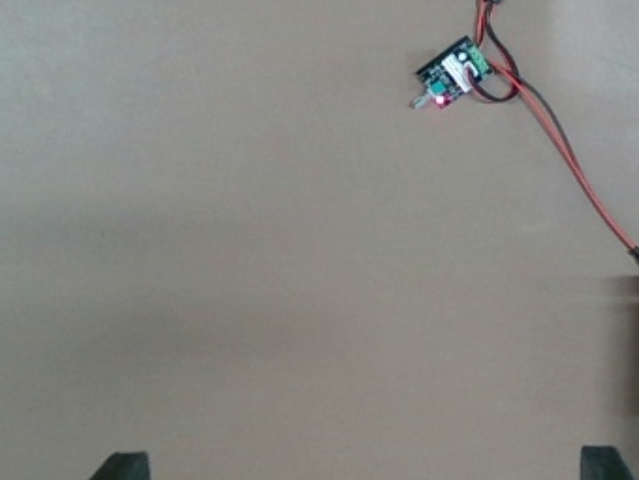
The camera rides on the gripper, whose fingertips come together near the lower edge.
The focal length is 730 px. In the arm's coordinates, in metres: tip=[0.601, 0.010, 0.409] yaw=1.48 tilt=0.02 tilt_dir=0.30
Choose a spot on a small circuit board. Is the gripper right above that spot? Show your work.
Small circuit board: at (450, 78)
Going straight down, the gripper lands at: (400, 214)
Offset right in the picture ≈ 0.042 m
Offset up in the picture ≈ 0.106 m
Picture right, in the arm's axes = (cos(yaw), sin(yaw)) = (cos(1.48), sin(1.48)) = (0.091, 0.996)
Picture up, in the arm's axes = (-sin(yaw), cos(yaw)) = (-0.996, 0.091)
Move = offset right × picture right + offset up × picture up = 0.042 × (0.091, 0.996) + 0.106 × (-0.996, 0.091) = (-0.102, 0.051) m
New position = tip + move = (0.601, 0.010) + (-0.102, 0.051) = (0.499, 0.061) m
Distance to move = √((-0.102)² + 0.051²) = 0.114 m
Lined up (within 0.02 m)? 0.114 ≥ 0.02, so no
